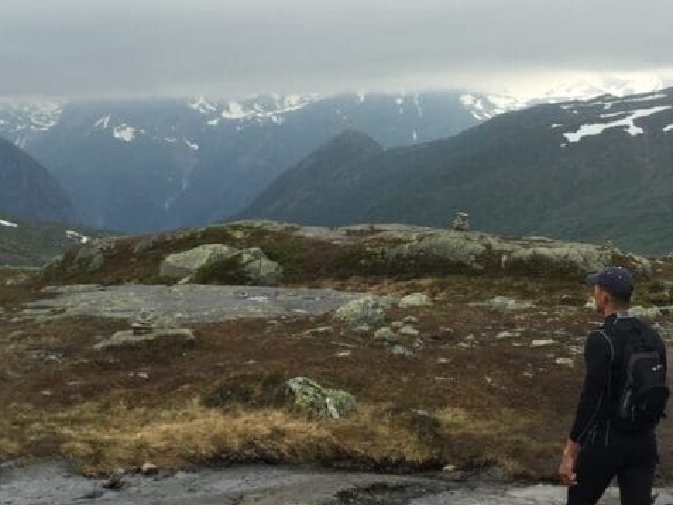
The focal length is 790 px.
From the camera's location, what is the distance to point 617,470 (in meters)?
10.4

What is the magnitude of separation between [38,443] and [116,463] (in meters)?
2.86

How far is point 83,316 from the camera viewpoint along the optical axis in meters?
41.6

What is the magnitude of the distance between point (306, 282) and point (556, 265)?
18.7 metres

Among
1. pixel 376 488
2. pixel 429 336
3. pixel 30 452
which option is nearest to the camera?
pixel 376 488

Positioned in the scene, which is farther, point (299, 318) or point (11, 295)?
point (11, 295)

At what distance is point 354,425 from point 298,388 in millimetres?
2518

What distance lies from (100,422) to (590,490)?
660 inches

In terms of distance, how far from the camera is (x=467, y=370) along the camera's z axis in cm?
2745

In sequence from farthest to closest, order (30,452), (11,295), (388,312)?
(11,295) > (388,312) > (30,452)

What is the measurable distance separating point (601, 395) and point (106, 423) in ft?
55.8

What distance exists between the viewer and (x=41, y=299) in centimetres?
4894

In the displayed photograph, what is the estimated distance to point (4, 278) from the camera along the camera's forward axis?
231 ft

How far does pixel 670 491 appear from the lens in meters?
17.8

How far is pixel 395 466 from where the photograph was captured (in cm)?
1978

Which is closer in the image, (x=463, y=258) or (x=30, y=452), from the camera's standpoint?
(x=30, y=452)

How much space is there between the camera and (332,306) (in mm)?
44659

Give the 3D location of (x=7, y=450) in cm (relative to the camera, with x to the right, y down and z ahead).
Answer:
(-786, 482, 2148)

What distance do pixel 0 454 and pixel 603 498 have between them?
14.4 meters

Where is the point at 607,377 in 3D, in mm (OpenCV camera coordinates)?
(3539, 1646, 10029)

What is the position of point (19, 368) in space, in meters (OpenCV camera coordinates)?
(-11.07, 4.11, 31.06)

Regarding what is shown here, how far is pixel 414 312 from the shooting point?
40.8 m

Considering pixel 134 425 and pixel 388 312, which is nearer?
pixel 134 425
